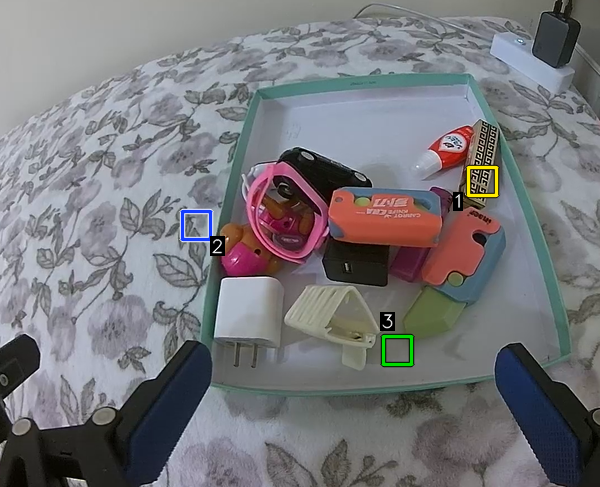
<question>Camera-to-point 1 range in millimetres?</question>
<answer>235 millimeters.</answer>
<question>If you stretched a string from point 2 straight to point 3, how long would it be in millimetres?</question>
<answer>202 millimeters.</answer>
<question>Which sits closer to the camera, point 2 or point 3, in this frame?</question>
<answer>Point 3.</answer>
